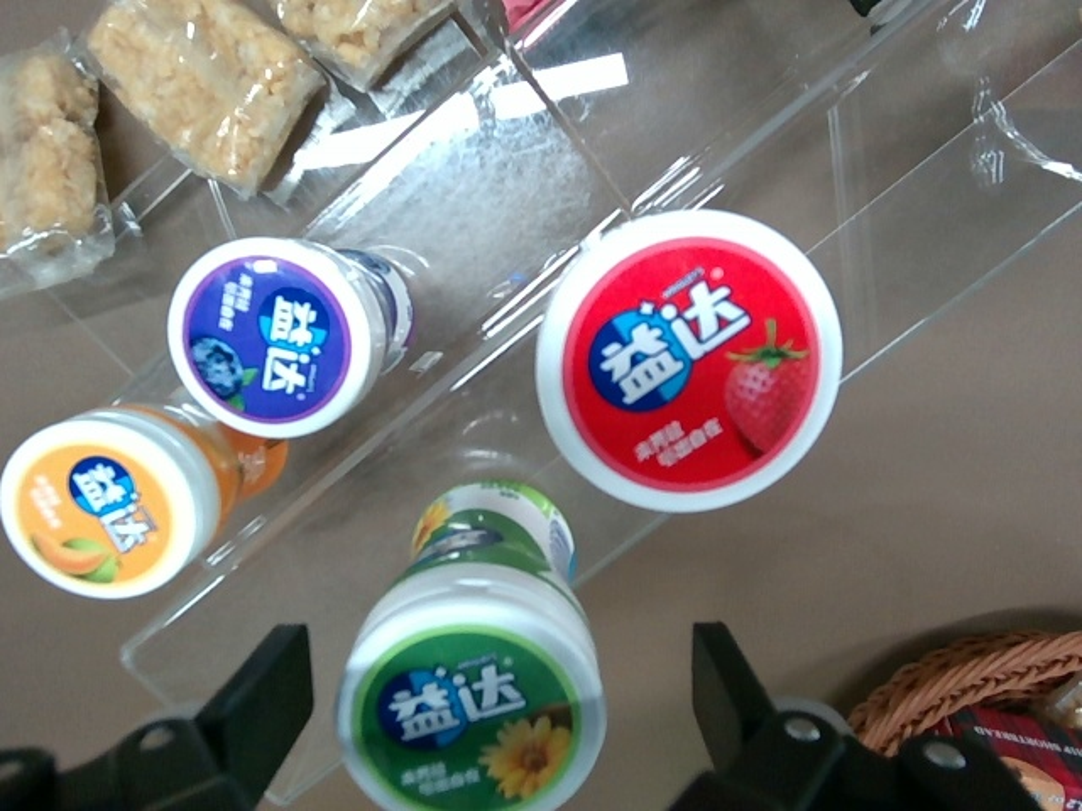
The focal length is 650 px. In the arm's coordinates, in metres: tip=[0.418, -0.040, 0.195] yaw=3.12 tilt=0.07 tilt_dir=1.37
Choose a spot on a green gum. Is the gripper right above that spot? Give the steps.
Green gum: at (475, 703)
Going straight down, the gripper lands at: (507, 630)
Gap right in the image ~ -0.004 m
Gap up in the image ~ 0.000 m
Image right, in the arm's axes = (cos(yaw), sin(yaw)) = (cos(3.12), sin(3.12)) = (-1.000, 0.022)
Image up, in the arm's axes = (-sin(yaw), cos(yaw)) = (-0.022, -1.000)
Move = gap right * image right + gap up * image up = -0.004 * (-1.000, 0.022) + 0.000 * (-0.022, -1.000) = (0.004, 0.000) m
Target = tip + move = (0.418, -0.040) + (0.004, 0.000) = (0.422, -0.040) m
Distance to move = sqrt(0.004**2 + 0.000**2) = 0.004 m
Lined up (within 0.02 m)? 0.004 < 0.02, so yes
